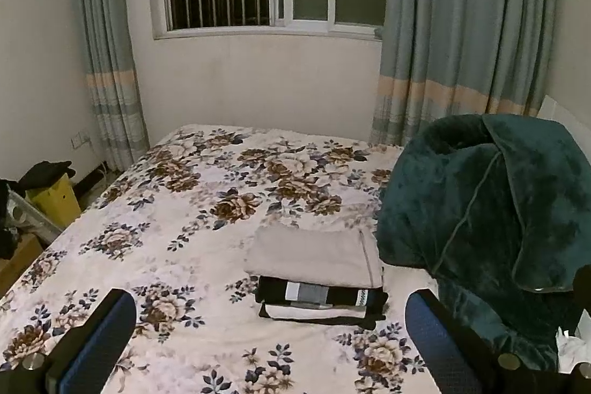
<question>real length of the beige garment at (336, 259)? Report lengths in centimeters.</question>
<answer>Approx. 31.2 centimeters</answer>
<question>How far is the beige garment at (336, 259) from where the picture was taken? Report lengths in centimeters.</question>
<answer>Approx. 74.8 centimeters</answer>
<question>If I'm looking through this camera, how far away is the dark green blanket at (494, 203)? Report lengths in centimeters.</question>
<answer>Approx. 78.5 centimeters</answer>
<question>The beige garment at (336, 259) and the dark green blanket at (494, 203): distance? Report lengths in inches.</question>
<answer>Approx. 20.2 inches</answer>
